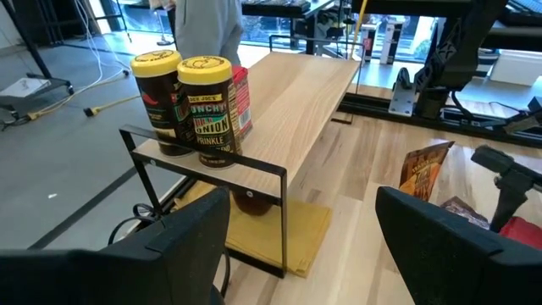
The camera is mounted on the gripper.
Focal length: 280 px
Q: Which sits nearest the claw tips: the yellow cloth seen at (252,238) or the yellow-lidded spice jar seen at (206,74)? Answer in a sentence.
A: Looking at the yellow cloth seen at (252,238) and the yellow-lidded spice jar seen at (206,74), the one closer to the robot's fingers is the yellow-lidded spice jar.
Q: Distance and direction, both horizontal and vertical, from the gripper's aim to the yellow lid seen at (155,63)? Roughly is fine. Answer in a sentence.
A: To center the yellow lid seen at (155,63) on the tool axis, the gripper moves 12 centimeters left and 5 centimeters up.
Q: Would the hand remain short of the yellow lid seen at (155,63) following a 30 centimeters forward move along its axis?
A: No.
